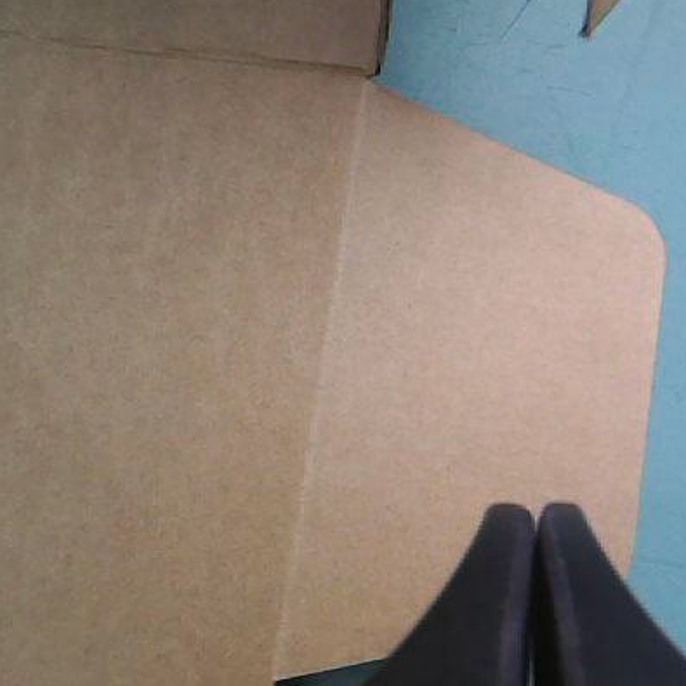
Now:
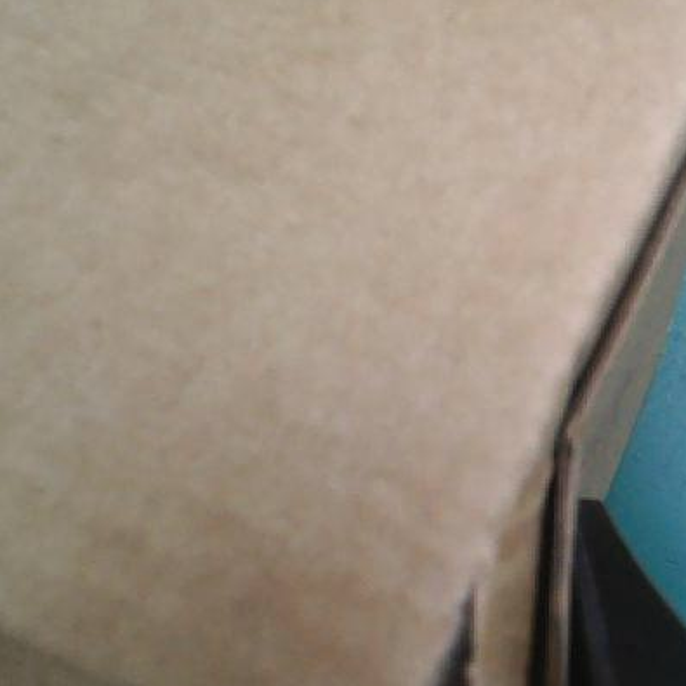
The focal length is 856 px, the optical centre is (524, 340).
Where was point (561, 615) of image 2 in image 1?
on the gripper
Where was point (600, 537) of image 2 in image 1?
on the gripper
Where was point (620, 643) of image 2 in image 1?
on the gripper
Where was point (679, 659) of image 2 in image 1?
on the gripper
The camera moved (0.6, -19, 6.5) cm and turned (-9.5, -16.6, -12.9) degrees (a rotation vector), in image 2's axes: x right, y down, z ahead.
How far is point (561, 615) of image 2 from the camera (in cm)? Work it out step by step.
Match in image 1: it moves with the camera, so can't triangulate
Depth by eye ≈ 9.4 cm
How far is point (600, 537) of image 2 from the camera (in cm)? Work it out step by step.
Match in image 1: it moves with the camera, so can't triangulate
Depth by eye ≈ 10.7 cm
